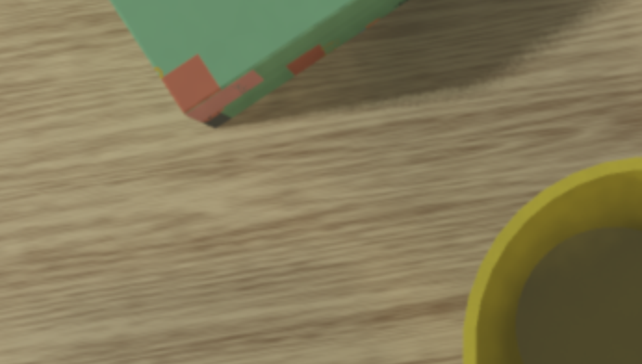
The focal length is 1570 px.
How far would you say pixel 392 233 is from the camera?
46.5cm

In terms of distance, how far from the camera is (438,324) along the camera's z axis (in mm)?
463

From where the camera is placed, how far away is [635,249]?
456 millimetres

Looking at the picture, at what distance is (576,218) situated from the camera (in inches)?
16.77

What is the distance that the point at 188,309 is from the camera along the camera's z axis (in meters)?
0.469

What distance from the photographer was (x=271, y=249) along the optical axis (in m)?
0.468
